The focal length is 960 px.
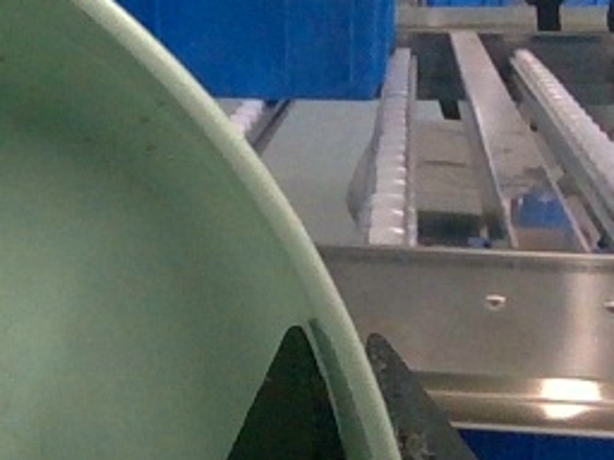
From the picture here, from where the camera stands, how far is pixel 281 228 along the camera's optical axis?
8.0cm

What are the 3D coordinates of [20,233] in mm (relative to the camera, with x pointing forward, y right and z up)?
(112, -34, 0)

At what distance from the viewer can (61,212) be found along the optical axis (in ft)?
0.360

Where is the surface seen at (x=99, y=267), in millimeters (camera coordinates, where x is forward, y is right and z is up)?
(110, -24, -4)

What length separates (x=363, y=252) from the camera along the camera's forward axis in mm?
537

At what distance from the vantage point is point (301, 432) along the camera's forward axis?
0.265ft

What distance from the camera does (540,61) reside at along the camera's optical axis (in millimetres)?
1342

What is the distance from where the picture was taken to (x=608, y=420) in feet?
1.784

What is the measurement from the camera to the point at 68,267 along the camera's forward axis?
0.367 ft

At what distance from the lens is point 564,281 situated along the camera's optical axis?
0.523 m

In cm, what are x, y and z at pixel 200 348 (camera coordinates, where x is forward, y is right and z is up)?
(10.0, -1.1, -1.2)

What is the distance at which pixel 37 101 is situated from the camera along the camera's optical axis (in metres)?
0.099
